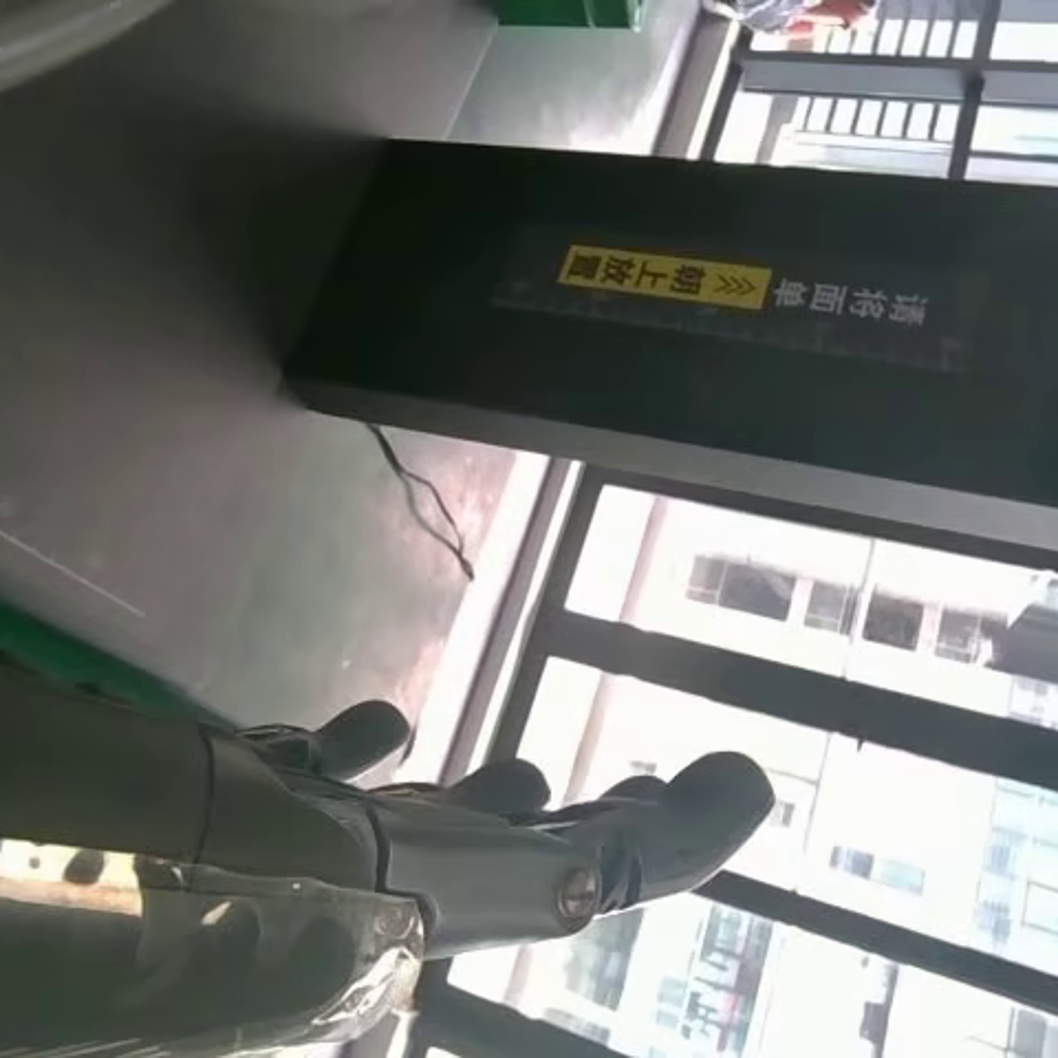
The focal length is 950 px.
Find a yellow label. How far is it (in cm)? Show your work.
Pixel: (664, 276)
Edge pixels: (562, 263), (767, 290)
Size in the image = sqrt((767 - 562)**2 + (290 - 263)**2) = 207 px
True size ~ 9.1 cm
Distance from the camera = focal length * true size / size in the image = 950 * 9.1 / 207 = 41.8 cm
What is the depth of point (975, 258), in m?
0.366
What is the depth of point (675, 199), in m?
0.416
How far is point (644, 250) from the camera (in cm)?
41.1
